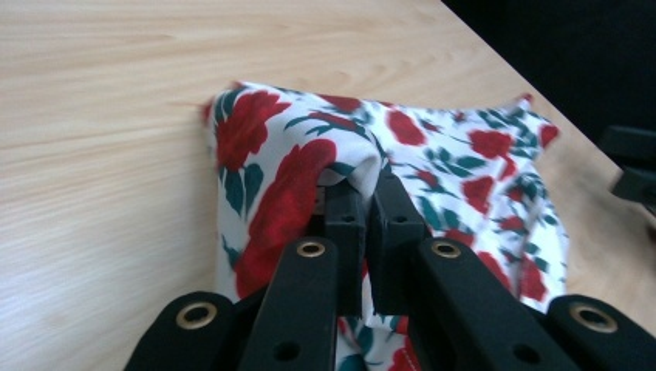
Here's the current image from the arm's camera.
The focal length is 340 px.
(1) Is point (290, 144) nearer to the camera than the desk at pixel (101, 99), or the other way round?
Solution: The closer one is point (290, 144).
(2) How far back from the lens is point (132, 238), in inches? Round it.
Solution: Around 6 inches.
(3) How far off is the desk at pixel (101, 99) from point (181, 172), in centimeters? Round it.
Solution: Straight line: 6 centimeters.
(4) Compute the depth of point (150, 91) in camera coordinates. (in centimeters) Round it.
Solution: 19 centimeters.
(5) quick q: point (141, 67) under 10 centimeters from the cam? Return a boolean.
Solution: False
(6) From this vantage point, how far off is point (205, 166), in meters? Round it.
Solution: 0.18 meters or so.
